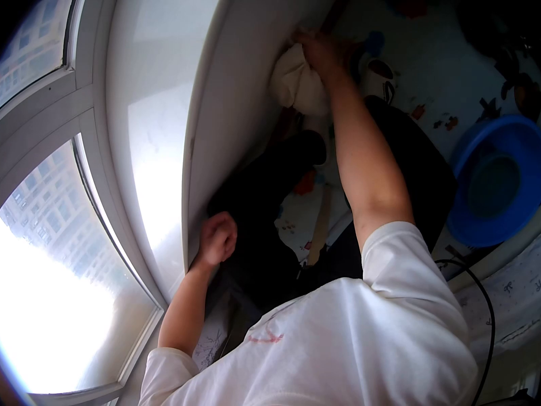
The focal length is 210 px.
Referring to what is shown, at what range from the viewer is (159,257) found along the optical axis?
20.99 inches

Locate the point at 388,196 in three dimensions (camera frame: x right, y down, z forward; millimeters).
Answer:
(147, -8, 229)

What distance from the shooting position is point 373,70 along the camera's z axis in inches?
18.86

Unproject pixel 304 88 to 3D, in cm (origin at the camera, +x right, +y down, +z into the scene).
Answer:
(5.6, -19.7, 31.2)

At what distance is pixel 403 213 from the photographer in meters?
0.210

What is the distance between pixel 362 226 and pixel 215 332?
42.42 inches

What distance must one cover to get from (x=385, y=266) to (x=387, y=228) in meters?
0.046

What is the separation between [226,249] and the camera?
1.180 ft

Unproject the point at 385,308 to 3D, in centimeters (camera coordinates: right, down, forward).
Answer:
(10.2, 9.6, 14.8)

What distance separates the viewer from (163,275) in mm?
609

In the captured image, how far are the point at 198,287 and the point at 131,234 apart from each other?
17.0 centimetres

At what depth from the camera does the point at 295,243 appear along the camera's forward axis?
1.092m

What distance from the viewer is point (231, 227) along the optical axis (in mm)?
346

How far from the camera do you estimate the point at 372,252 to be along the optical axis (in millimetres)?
201

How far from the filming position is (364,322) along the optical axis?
0.515ft

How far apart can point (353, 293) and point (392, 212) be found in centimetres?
10.4
